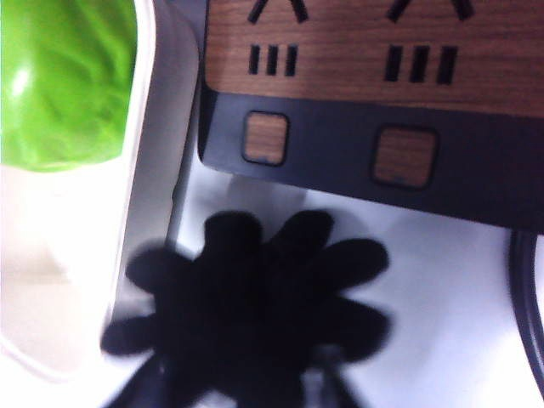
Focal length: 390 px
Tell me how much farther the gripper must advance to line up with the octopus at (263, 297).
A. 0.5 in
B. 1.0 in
B.
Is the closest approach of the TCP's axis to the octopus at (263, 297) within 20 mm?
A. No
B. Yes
B.
